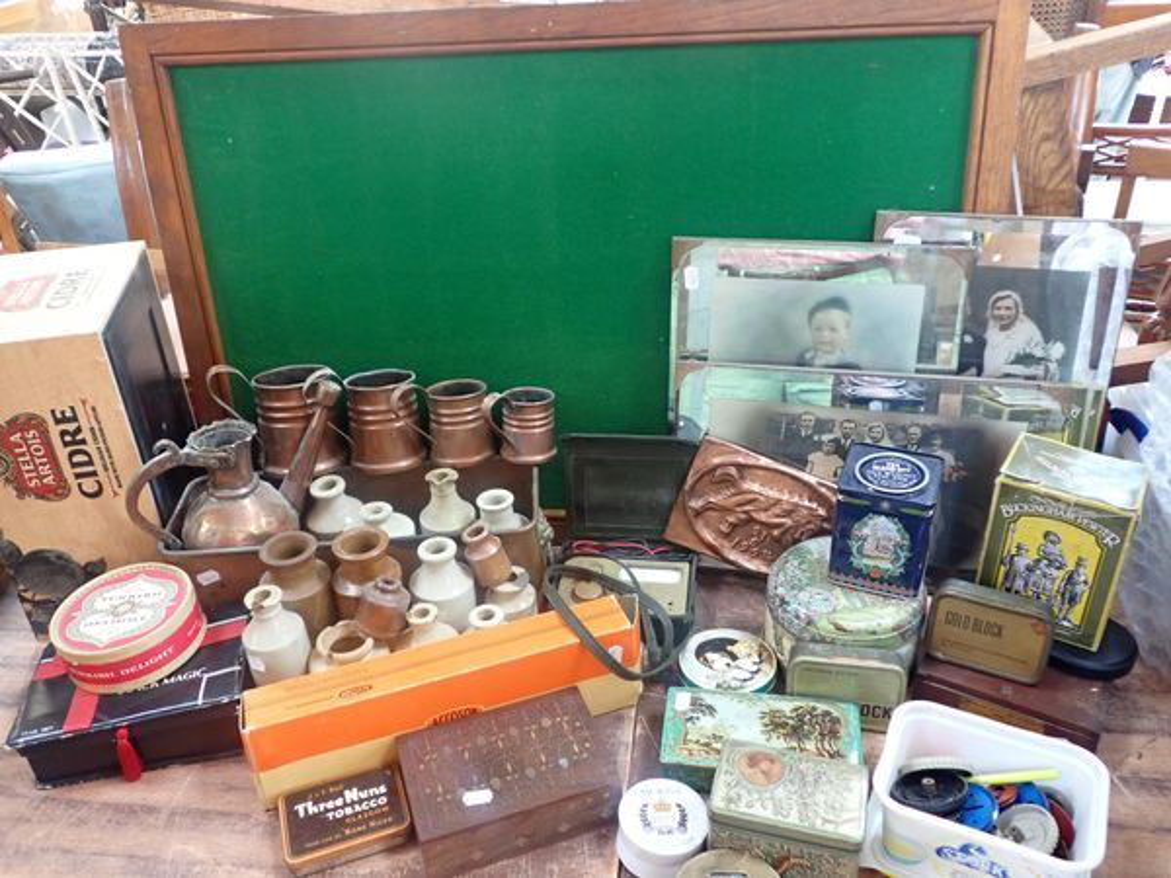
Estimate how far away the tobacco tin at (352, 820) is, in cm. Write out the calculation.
Opposite edges: (280, 840), (407, 802)
Physical size ≈ 12.0 cm
Size in the image = √((407 - 280)² + (840 - 802)²) = 133 px
Focal length ≈ 880 px
Distance = focal length · physical size / size in the image = 880 · 12.0 / 133 = 79.4 cm
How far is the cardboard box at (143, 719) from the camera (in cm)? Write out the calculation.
Opposite edges: (12, 724), (250, 685)
Physical size ≈ 24.1 cm
Size in the image = √((250 - 12)² + (724 - 685)²) = 241 px
Distance = focal length · physical size / size in the image = 880 · 24.1 / 241 = 88.0 cm
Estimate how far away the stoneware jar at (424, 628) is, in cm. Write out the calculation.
Opposite edges: (403, 633), (458, 633)
Physical size ≈ 5.7 cm
Size in the image = 458 - 403 = 55 px
Distance = focal length · physical size / size in the image = 880 · 5.7 / 55 = 91.2 cm
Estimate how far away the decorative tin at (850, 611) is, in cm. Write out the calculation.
Opposite edges: (765, 601), (926, 601)
Physical size ≈ 16.9 cm
Size in the image = 926 - 765 = 161 px
Distance = focal length · physical size / size in the image = 880 · 16.9 / 161 = 92.4 cm
